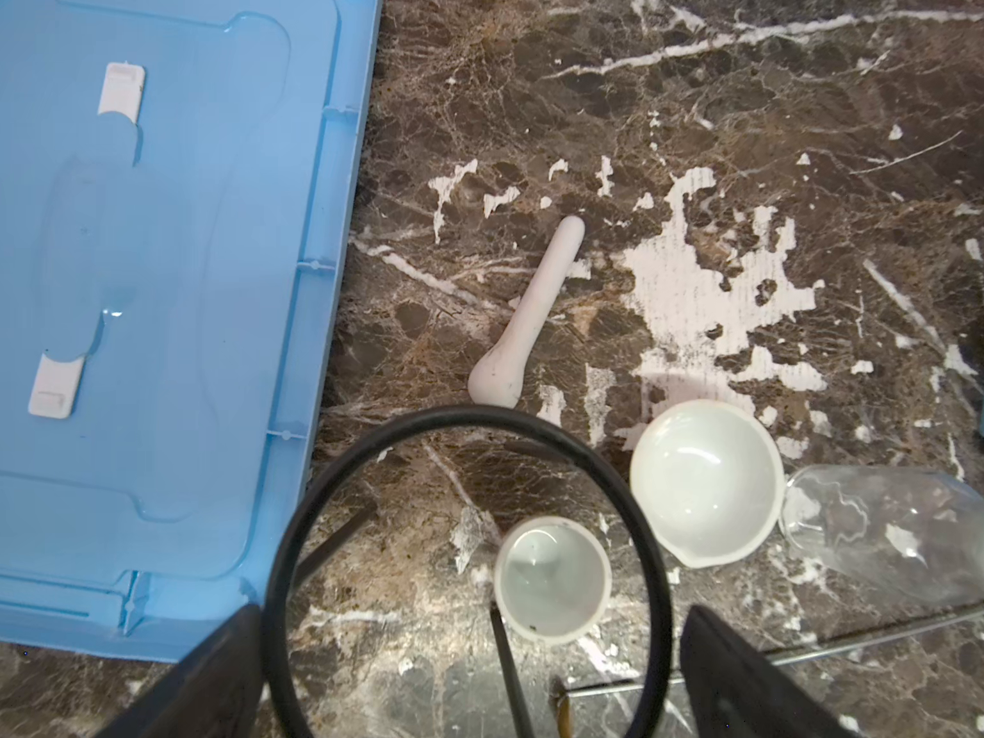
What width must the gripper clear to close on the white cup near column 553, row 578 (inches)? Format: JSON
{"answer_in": 1.8}

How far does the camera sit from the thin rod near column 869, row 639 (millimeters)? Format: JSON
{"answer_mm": 201}

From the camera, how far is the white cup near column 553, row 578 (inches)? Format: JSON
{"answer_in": 6.8}

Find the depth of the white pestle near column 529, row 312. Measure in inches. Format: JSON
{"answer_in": 7.8}

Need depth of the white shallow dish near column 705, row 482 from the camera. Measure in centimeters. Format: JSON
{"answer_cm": 19.1}

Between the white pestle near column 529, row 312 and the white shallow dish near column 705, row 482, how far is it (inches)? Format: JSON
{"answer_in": 4.2}

